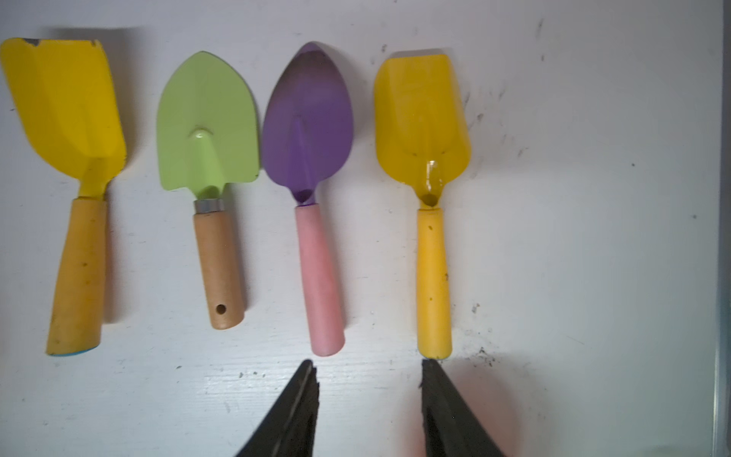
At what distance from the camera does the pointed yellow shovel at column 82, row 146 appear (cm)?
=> 18.5 cm.
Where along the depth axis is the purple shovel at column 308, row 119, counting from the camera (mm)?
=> 170 mm.
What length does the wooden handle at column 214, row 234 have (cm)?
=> 7.8 cm.
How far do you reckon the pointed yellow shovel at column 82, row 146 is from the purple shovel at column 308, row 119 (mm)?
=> 168 mm.
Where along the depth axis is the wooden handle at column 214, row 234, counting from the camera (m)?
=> 0.178 m.
